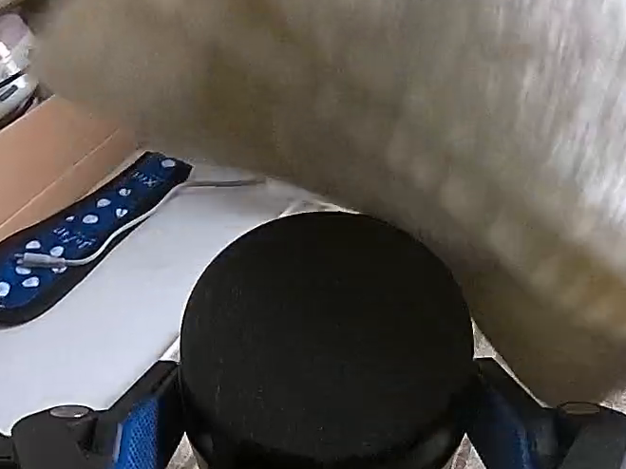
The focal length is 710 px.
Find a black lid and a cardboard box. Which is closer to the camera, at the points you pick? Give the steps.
Black lid: at (324, 337), depth ≈ 11.7 cm
Cardboard box: at (55, 153), depth ≈ 47.5 cm
Compare the depths: 11.7 < 47.5
Closer to the camera: black lid
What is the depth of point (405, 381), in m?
0.113
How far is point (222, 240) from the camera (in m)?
0.484
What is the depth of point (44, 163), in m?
0.468
